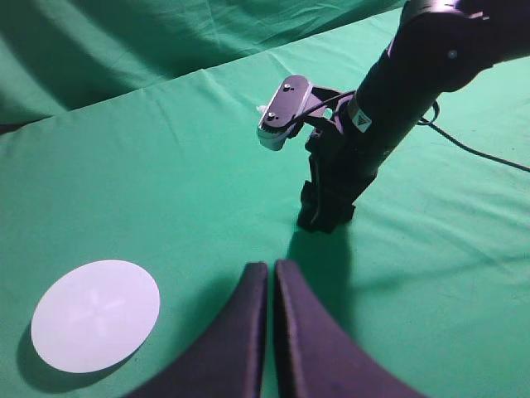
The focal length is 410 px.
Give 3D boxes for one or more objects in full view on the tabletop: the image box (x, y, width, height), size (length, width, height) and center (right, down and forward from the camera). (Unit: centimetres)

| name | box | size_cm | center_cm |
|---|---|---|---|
| white round plate | [31, 260, 129, 113] | [11.1, 11.1, 1.6] | [-16.2, 11.0, 40.2] |

